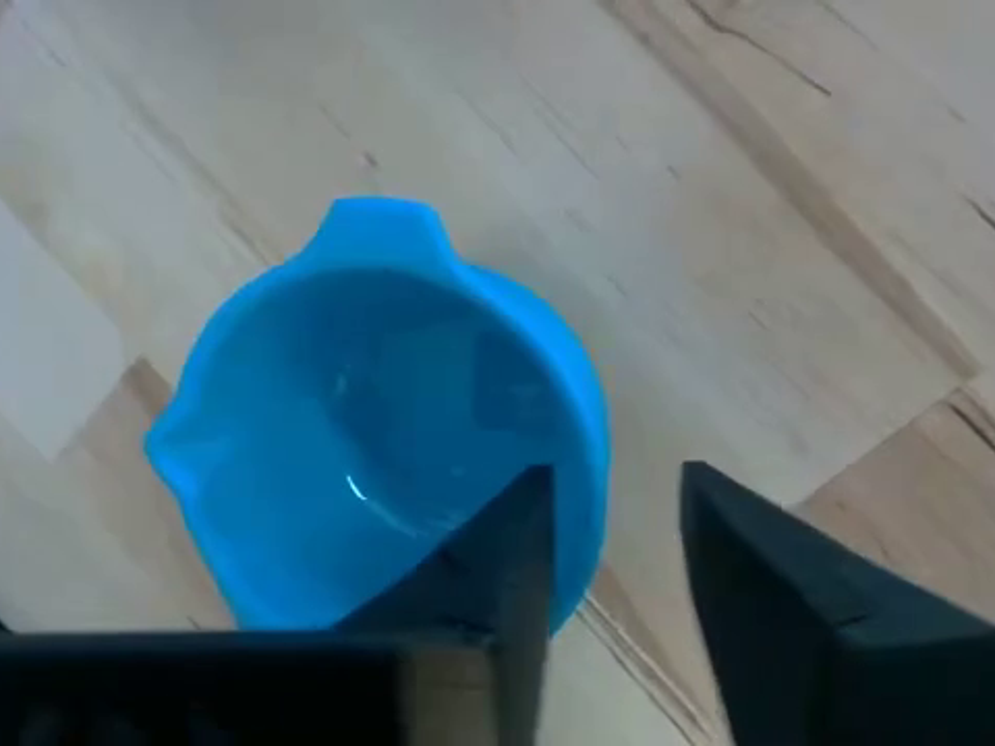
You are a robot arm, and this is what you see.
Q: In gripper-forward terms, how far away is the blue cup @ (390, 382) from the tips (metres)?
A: 0.032 metres
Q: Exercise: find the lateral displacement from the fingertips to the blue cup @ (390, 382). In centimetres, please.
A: Left 4.6 centimetres
